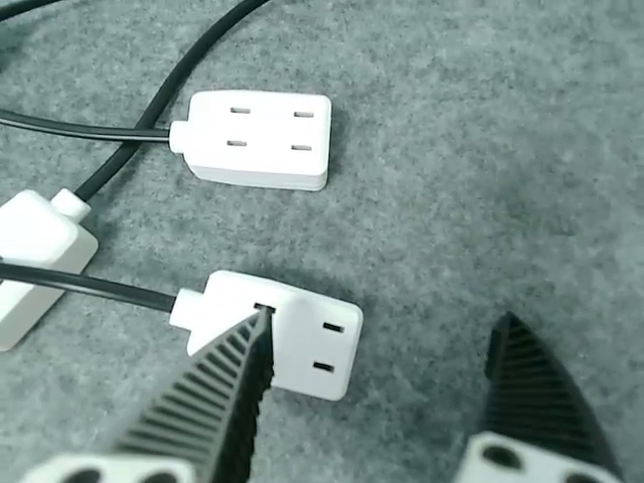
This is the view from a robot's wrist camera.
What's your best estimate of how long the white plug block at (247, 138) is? 56 millimetres
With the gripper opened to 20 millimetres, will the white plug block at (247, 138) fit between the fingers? no
